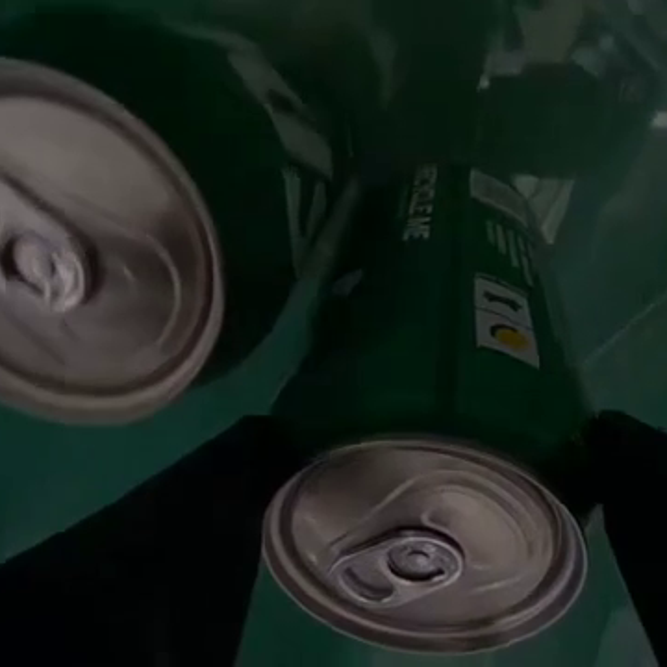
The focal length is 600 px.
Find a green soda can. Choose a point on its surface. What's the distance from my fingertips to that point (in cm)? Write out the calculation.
Where the fingertips would meet: pixel (421, 445), depth ~ 11.0 cm
Green soda can: pixel (425, 556), depth ~ 9.9 cm
Ahead = object depth - fingertip depth = 9.9 - 11.0 = -1.1 cm
Right of the fingertips ~ 0.0 cm
Down from the fingertips ~ 1.7 cm
Straight-line distance = sqrt(ahead**2 + right**2 + down**2) = sqrt((-1.1)**2 + 0.0**2 + 1.7**2) = 2.0 cm
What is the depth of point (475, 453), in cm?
8.8
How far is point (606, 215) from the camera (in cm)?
19.6
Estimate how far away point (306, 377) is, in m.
0.104
